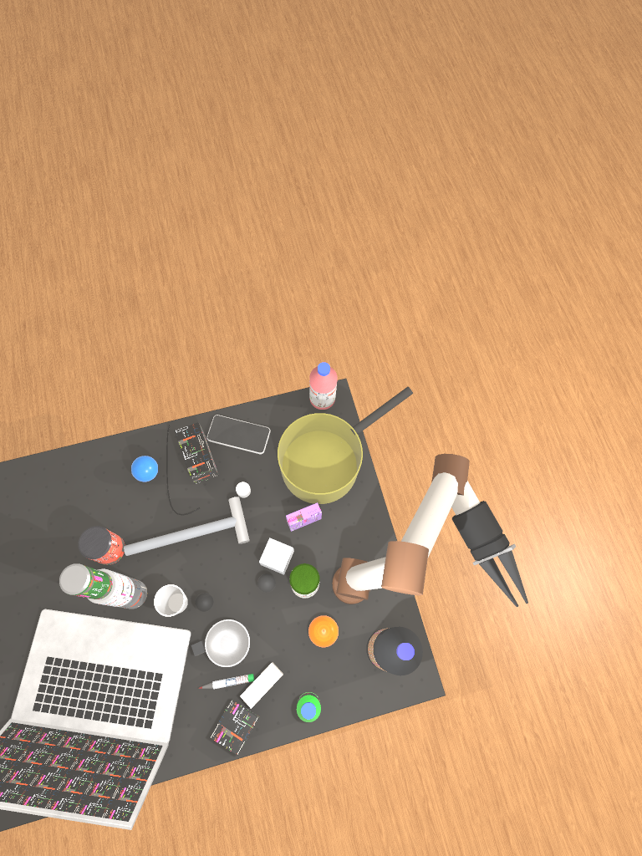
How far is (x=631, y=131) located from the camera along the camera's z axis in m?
2.967

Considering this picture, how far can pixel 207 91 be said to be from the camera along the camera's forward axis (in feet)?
9.886

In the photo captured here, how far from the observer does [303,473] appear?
58.66 inches

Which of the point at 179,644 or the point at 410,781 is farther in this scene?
the point at 410,781

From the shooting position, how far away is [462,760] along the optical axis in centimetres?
201.6

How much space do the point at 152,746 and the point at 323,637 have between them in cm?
42.5

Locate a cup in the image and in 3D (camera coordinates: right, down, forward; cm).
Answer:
(170, 600), at (-35.1, 40.1, 138.2)

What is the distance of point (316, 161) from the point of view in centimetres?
287.2

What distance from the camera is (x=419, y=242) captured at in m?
2.724

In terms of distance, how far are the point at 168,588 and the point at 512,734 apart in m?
1.414

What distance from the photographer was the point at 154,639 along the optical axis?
1345mm

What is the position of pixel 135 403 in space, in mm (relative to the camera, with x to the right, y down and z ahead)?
(-762, -101, 2435)

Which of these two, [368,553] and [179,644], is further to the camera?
[368,553]

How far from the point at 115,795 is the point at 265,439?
81.1cm

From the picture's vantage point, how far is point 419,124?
2962 millimetres

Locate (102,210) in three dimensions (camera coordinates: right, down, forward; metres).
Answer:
(-1.014, -1.010, 2.757)

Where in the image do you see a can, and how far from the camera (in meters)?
[101, 545], 1.318 meters

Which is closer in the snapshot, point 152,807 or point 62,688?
point 62,688

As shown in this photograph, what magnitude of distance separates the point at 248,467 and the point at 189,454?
0.155m
